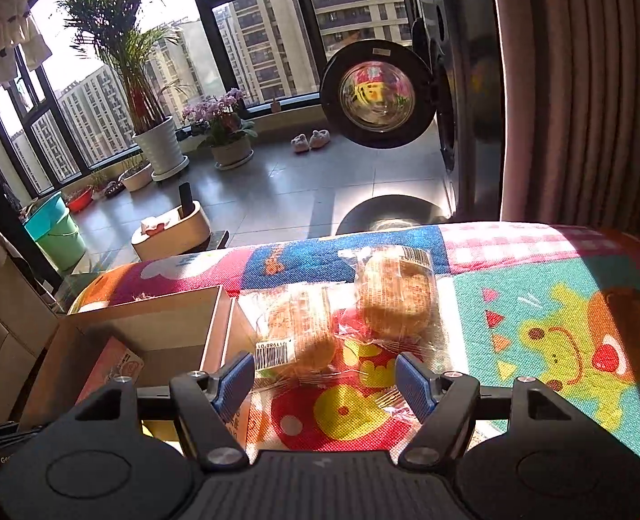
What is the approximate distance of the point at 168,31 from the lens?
1879 millimetres

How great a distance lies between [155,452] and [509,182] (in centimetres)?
51.8

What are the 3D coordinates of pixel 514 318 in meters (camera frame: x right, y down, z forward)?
(0.151, 0.044, 0.227)

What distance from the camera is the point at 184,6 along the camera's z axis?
1.78 metres

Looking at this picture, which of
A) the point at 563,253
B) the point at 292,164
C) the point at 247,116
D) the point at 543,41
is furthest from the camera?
the point at 247,116

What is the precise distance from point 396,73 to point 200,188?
134.9 centimetres

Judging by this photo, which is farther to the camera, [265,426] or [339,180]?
[339,180]

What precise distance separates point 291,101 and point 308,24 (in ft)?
1.90

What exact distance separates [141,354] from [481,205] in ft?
3.00

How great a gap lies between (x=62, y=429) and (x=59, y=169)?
427.1cm

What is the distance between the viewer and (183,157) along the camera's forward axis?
2.32 meters

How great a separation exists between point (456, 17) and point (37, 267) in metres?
2.27

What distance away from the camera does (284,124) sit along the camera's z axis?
224.3 cm

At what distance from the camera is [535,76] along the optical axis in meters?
0.33

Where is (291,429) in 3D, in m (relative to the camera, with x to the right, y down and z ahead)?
(-0.020, 0.117, 0.211)

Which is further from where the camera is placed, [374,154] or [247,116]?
[247,116]

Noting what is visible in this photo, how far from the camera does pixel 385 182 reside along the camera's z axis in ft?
4.98

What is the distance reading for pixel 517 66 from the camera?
32.0cm

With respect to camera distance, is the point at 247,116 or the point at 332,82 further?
the point at 247,116

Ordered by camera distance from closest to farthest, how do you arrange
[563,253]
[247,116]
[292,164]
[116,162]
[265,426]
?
[265,426] → [563,253] → [292,164] → [247,116] → [116,162]

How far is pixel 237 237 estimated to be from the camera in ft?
4.83

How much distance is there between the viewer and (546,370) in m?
0.19

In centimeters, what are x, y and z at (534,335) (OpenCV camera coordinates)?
(16.3, 5.5, 21.1)
